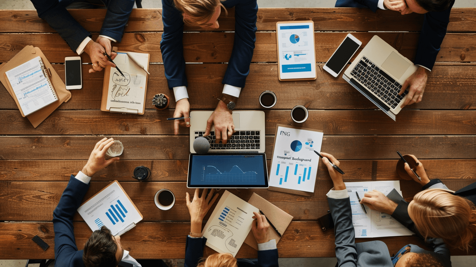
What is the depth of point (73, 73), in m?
1.598
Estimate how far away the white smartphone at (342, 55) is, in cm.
160.1
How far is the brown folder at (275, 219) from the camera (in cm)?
154.4
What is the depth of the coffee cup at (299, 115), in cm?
155.9
